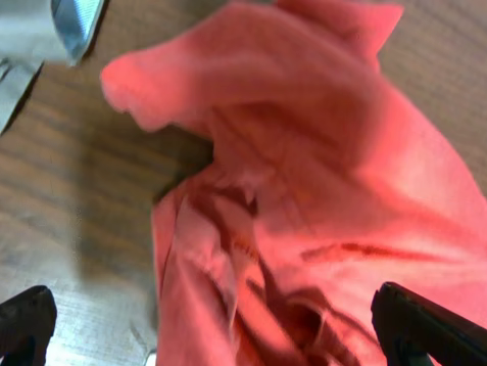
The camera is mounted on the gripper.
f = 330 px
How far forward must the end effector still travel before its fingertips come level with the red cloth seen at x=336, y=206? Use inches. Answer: Roughly 2.5 in
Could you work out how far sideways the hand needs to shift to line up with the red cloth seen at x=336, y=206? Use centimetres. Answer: 5.7 cm to the right
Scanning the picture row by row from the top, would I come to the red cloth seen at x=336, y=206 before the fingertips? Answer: Yes
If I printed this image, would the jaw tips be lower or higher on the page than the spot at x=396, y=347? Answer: Higher
